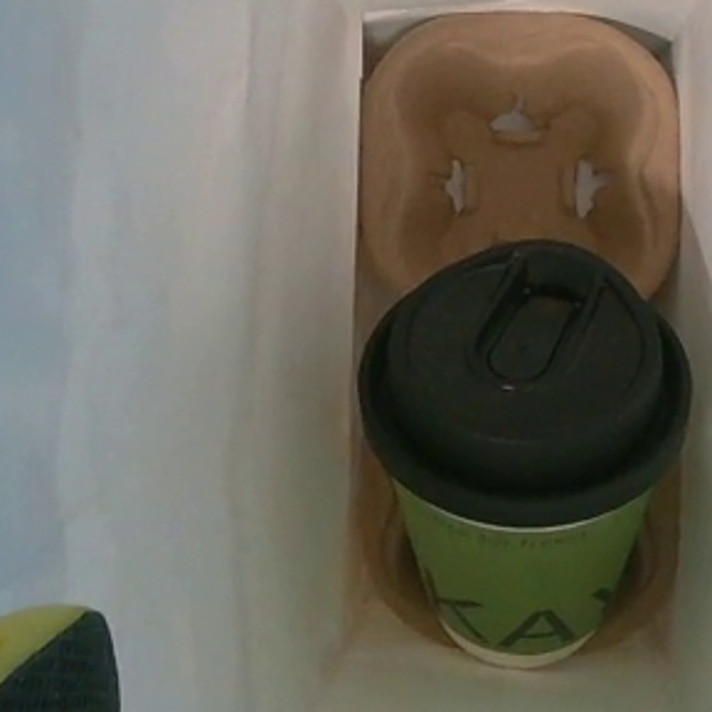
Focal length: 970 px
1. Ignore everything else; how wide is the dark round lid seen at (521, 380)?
8.3 centimeters
